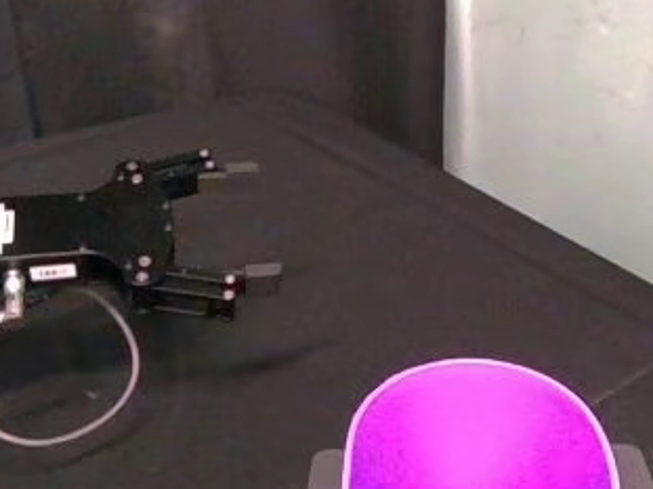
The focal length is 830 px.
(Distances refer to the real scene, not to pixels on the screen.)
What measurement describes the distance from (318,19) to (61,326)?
1.723 feet

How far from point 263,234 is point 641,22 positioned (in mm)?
466

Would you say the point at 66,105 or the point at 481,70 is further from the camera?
the point at 481,70

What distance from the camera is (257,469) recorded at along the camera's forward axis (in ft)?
1.441

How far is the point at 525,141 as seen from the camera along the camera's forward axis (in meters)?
1.048

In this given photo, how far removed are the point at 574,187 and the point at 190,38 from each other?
483 millimetres

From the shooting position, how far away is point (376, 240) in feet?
2.098

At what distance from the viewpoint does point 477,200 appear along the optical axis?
0.687m

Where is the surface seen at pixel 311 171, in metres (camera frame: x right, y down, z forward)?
(-0.012, -0.067, 0.753)

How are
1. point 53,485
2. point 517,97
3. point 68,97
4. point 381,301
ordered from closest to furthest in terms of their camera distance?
point 53,485 < point 381,301 < point 68,97 < point 517,97

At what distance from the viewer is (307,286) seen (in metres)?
0.588

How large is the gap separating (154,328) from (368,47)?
556mm

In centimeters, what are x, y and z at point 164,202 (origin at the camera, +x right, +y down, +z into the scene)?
(-8.5, -2.3, 45.4)

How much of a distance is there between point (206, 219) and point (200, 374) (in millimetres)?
201

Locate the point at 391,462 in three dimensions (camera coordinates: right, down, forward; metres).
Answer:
(0.013, 0.044, 0.166)

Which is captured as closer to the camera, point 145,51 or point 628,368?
point 628,368

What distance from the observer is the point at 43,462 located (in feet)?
1.488

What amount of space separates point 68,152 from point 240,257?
0.922 feet

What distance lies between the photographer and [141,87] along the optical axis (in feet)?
2.930

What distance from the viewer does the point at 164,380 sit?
1.660 ft

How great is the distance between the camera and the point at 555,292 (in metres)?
0.562

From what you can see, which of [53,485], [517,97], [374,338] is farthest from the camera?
[517,97]
